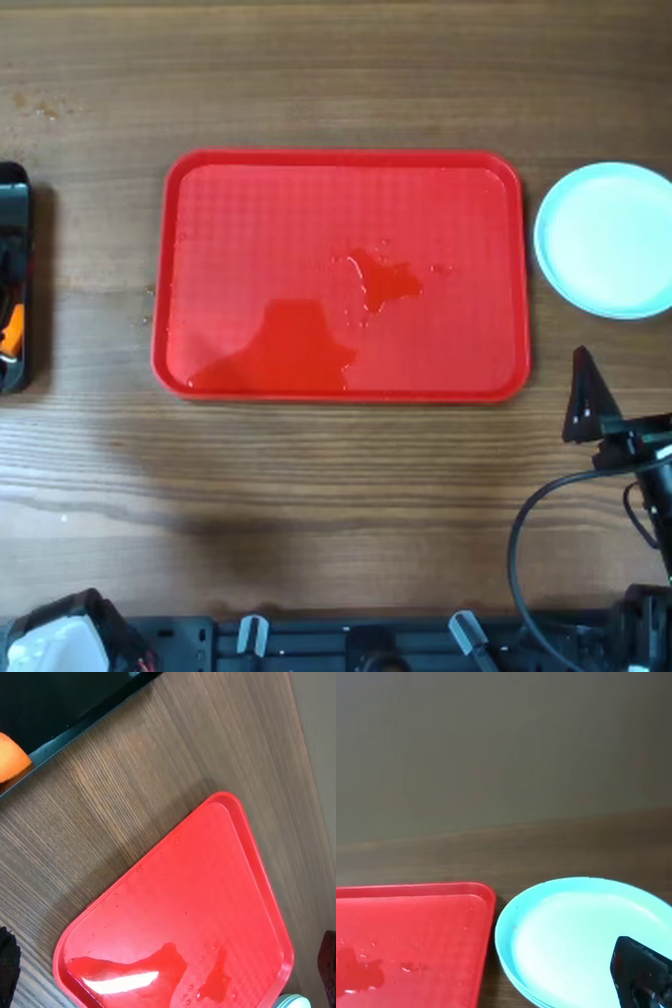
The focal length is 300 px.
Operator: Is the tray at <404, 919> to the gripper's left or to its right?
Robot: left
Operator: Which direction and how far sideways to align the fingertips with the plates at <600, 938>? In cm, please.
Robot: right: 13.8 centimetres
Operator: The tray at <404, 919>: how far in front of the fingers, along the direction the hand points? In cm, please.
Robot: approximately 25.8 centimetres
